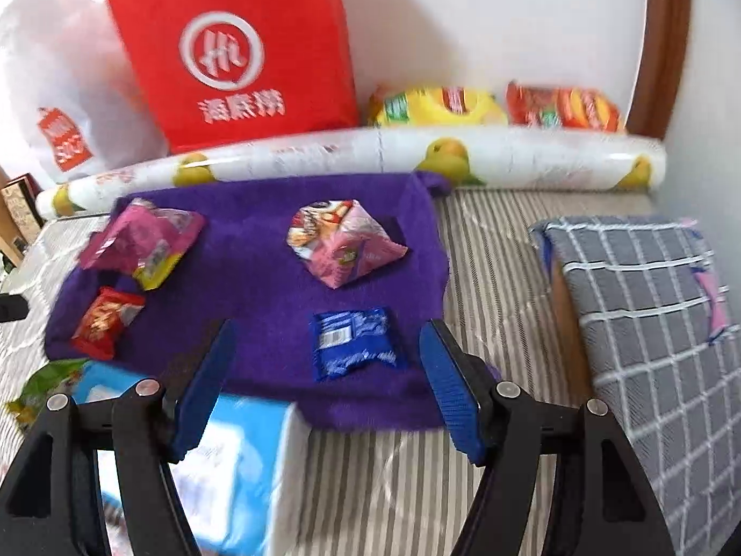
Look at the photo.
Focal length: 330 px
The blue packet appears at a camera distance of 0.21 m.
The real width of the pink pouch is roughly 0.07 m.
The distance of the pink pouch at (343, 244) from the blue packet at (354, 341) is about 0.07 m.
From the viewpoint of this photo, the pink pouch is 0.23 m away.
